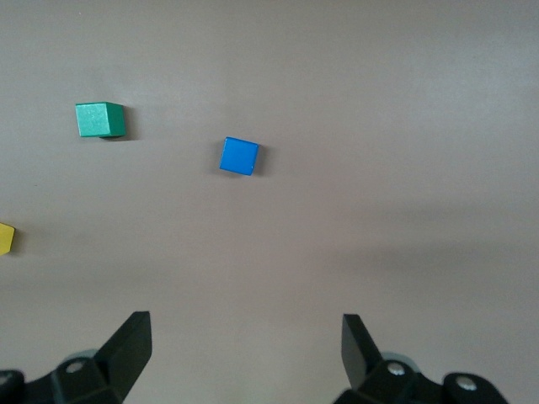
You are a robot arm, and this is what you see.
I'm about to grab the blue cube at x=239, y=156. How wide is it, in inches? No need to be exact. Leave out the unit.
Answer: 2
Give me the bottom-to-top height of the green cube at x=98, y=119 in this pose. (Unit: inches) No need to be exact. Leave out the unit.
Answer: 2
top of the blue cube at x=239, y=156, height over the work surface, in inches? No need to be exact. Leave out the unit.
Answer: 3
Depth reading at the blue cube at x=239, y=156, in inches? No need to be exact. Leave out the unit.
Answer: 18
